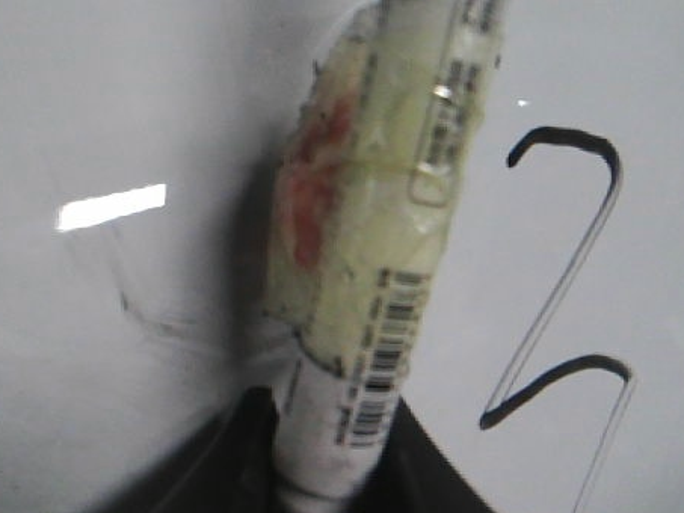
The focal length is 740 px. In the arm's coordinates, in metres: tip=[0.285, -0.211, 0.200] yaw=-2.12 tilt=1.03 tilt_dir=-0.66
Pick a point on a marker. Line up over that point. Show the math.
Marker: pixel (384, 249)
Where the gripper would land: (315, 445)
Error right in the picture ≈ -0.003 m
Error up in the picture ≈ 0.004 m
Picture right, in the arm's axes = (cos(yaw), sin(yaw)) = (cos(-2.12), sin(-2.12)) = (-0.522, -0.853)
Picture up, in the arm's axes = (-sin(yaw), cos(yaw)) = (0.853, -0.522)
Move = error right * picture right + error up * picture up = -0.003 * (-0.522, -0.853) + 0.004 * (0.853, -0.522) = (0.005, 0.000) m
Target = tip + move = (0.285, -0.211) + (0.005, 0.000) = (0.290, -0.211) m
Length of the move = sqrt(0.005^2 + 0.000^2) = 0.005 m
Lined up before moving (within 0.02 m)? 0.005 < 0.02, so yes
